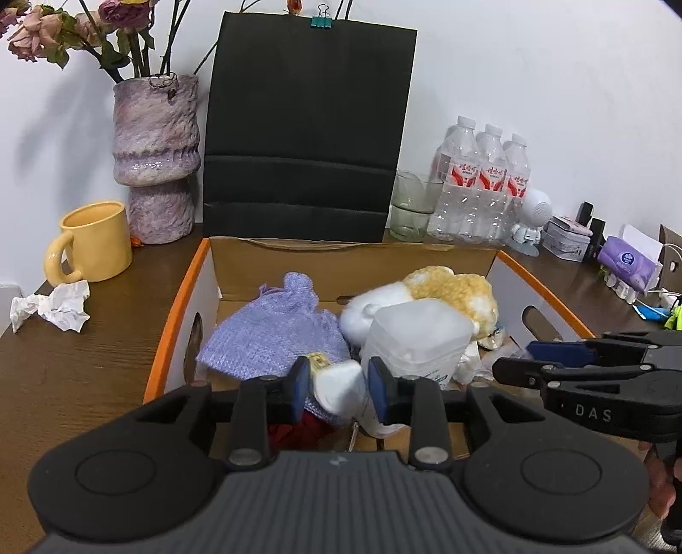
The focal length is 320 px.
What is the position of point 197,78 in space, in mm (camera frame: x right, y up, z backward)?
(-193, 283, -335)

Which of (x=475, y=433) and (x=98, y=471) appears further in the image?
(x=475, y=433)

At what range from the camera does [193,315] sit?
0.21 m

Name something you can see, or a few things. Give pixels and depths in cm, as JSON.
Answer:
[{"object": "white cap", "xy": [339, 386], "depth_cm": 16.8}, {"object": "orange box", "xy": [177, 307], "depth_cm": 18.8}]

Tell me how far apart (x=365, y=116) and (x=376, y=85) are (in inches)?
1.81

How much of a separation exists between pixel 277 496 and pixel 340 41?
17.20 inches

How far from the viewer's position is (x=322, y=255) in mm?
313

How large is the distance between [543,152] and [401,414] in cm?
69.1

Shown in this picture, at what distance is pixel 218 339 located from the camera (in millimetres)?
181

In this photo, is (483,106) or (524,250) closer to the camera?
(483,106)

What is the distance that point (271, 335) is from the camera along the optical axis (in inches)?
7.81

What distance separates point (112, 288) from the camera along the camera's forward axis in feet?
1.02

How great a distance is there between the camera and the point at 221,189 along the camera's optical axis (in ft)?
1.27

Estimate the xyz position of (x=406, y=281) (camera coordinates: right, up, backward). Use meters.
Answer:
(0.061, 0.004, -0.287)

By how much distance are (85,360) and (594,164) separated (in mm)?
1007

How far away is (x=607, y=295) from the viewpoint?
1.561 ft

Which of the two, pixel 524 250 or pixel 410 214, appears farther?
pixel 524 250

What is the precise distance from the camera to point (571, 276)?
0.52 meters
